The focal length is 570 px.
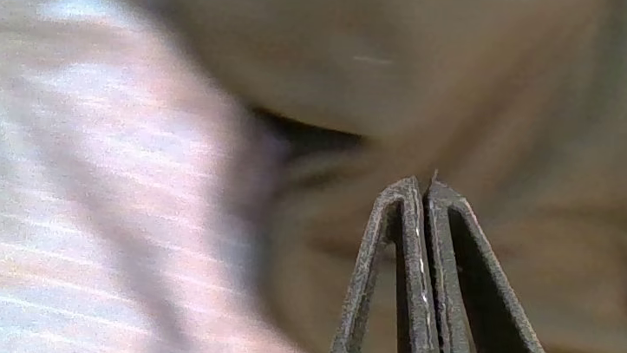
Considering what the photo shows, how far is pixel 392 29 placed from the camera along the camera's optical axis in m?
0.179

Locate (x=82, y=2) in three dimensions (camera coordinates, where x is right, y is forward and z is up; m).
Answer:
(-0.062, 0.162, 0.047)

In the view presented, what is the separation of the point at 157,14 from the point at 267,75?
36mm

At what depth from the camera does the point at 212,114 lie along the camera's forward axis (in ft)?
0.592

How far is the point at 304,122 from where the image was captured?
0.186m

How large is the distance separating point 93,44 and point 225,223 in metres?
0.064

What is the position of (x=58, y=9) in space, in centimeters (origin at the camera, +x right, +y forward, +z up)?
(-6.7, 16.0, 4.4)

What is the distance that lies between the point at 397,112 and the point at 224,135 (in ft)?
0.183

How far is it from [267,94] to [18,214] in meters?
0.077

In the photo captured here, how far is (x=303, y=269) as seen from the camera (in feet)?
0.617

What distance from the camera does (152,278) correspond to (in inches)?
6.91

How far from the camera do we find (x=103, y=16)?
16.5cm

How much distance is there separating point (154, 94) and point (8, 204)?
0.161 ft

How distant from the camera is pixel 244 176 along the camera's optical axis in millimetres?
187

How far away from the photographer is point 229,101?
7.17 inches

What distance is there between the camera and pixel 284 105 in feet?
0.592

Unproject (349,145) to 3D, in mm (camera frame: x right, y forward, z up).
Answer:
(12, 186, 10)

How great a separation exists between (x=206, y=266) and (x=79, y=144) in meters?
0.052
